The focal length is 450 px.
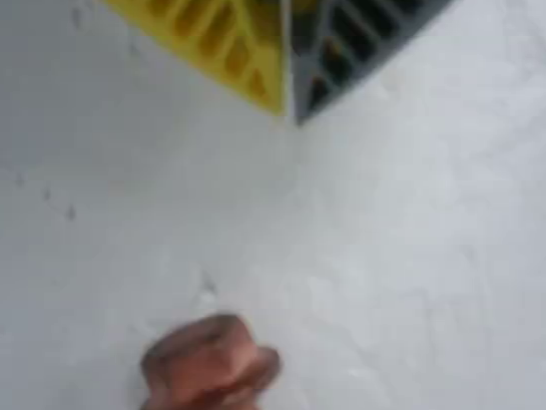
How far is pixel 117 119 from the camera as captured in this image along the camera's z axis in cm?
15.5

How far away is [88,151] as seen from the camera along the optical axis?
0.155 m

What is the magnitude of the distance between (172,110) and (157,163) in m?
0.019

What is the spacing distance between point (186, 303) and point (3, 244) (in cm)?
6.6

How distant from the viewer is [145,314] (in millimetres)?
149

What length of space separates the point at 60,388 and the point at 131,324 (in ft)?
0.100

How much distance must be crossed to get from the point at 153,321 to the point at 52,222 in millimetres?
48

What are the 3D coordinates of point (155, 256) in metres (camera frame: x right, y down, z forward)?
(-0.039, 0.017, 0.151)

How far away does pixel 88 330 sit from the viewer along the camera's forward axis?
149 millimetres

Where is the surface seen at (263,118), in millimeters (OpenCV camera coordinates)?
(-3, -29, 153)

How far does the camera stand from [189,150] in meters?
0.153

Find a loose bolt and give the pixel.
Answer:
(209, 374)

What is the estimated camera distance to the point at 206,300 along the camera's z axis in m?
0.148

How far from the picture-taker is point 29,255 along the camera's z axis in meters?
0.153

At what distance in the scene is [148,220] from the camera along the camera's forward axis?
0.499ft
